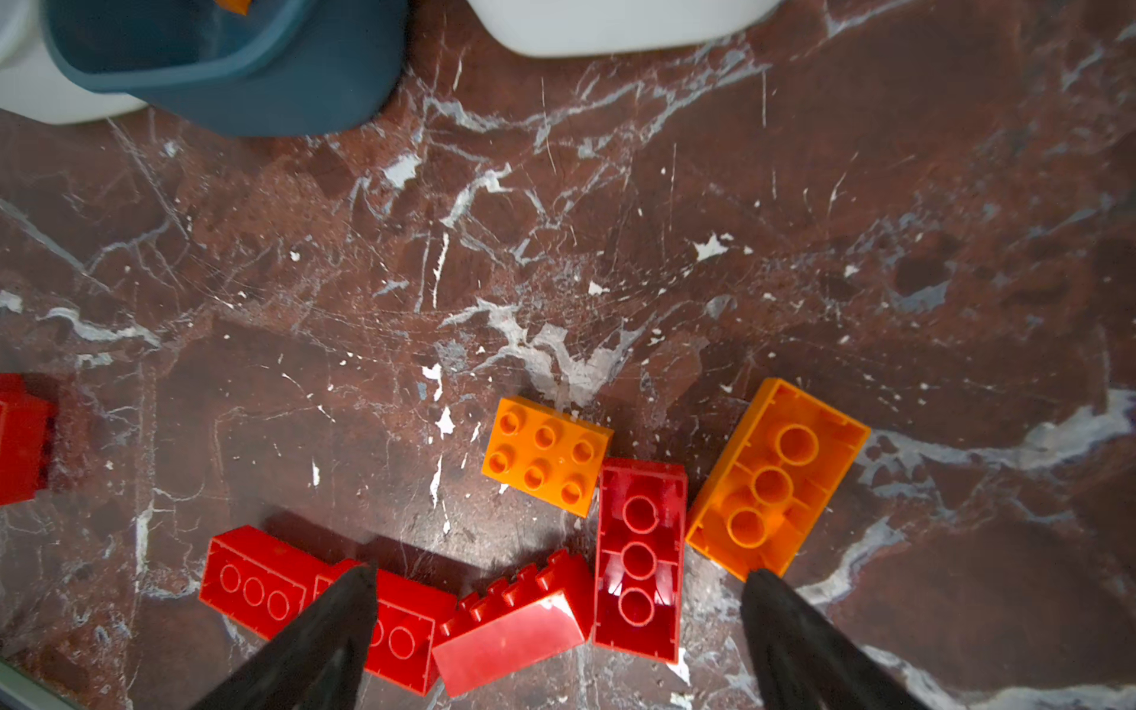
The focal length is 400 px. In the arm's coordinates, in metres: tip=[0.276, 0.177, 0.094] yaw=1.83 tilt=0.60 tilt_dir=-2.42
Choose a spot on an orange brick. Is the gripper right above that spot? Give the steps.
Orange brick: pixel (794, 445)
Going straight down, the gripper lands at: (595, 506)
Offset right in the image ≈ 0.070 m
Offset up in the image ≈ 0.024 m
Image right, in the arm's axes = (cos(yaw), sin(yaw)) = (cos(1.83), sin(1.83)) = (-0.256, 0.967)
Image up, in the arm's axes = (-sin(yaw), cos(yaw)) = (-0.967, -0.256)
Move = offset right × image right + offset up × image up = 0.070 × (-0.256, 0.967) + 0.024 × (-0.967, -0.256) = (-0.041, 0.062) m
New position = tip + move = (0.276, 0.177) + (-0.041, 0.062) = (0.235, 0.239) m
Length of the move = √((-0.041)² + 0.062²) = 0.074 m
Lined up (within 0.02 m)? 0.074 ≥ 0.02, so no
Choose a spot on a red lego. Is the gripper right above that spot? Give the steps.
Red lego: pixel (641, 543)
Going straight down, the gripper lands at: (595, 506)
Offset right in the image ≈ 0.017 m
Offset up in the image ≈ -0.012 m
Image right, in the arm's axes = (cos(yaw), sin(yaw)) = (cos(1.83), sin(1.83)) = (-0.256, 0.967)
Image up, in the arm's axes = (-sin(yaw), cos(yaw)) = (-0.967, -0.256)
Move = offset right × image right + offset up × image up = 0.017 × (-0.256, 0.967) + (-0.012) × (-0.967, -0.256) = (0.007, 0.020) m
New position = tip + move = (0.276, 0.177) + (0.007, 0.020) = (0.283, 0.197) m
Length of the move = √(0.007² + 0.020²) = 0.021 m
Lined up (within 0.02 m)? 0.021 ≥ 0.02, so no
